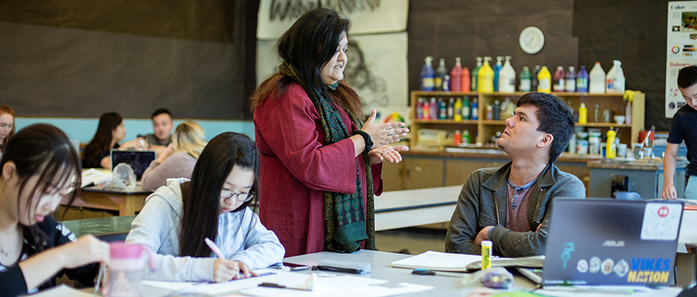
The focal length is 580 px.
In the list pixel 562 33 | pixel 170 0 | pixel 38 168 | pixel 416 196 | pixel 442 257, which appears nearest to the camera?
pixel 38 168

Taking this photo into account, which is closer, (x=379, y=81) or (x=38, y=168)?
(x=38, y=168)

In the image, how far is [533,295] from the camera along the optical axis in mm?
1340

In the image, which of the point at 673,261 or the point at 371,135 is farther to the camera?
the point at 371,135

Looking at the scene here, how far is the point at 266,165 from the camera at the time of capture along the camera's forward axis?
6.61ft

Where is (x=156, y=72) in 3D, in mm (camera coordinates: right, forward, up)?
(-2297, 7008, 916)

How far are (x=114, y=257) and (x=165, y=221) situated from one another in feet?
1.85

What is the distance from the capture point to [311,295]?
4.43ft

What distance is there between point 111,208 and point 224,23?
429 centimetres

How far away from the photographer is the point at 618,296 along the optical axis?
1.36 metres

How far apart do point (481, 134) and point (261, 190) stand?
4507 mm

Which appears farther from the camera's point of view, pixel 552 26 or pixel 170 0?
pixel 170 0

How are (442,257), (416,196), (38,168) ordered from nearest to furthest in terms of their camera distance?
1. (38,168)
2. (442,257)
3. (416,196)

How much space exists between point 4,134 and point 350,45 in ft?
12.8

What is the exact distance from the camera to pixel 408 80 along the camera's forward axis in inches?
267

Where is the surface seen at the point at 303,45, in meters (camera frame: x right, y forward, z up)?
(-0.15, 1.98, 0.35)

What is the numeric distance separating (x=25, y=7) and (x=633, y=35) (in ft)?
19.4

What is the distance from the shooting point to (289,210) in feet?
6.50

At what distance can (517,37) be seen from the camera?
6.16 meters

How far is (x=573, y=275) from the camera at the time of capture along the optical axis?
1387 millimetres

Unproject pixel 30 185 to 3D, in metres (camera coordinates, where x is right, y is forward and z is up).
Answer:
(-0.71, 1.31, -0.08)

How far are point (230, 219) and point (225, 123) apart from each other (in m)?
6.32

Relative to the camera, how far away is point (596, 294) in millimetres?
1377
